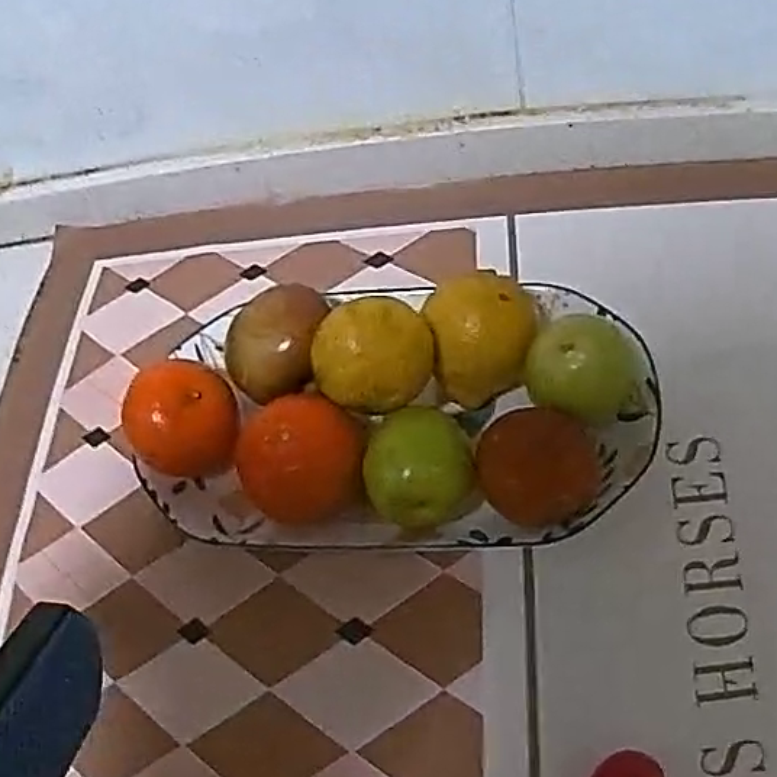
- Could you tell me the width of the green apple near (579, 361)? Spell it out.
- Five centimetres.
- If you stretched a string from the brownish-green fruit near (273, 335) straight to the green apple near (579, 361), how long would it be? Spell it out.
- Fifteen centimetres.
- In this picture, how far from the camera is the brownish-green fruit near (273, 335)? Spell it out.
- Forty-five centimetres.
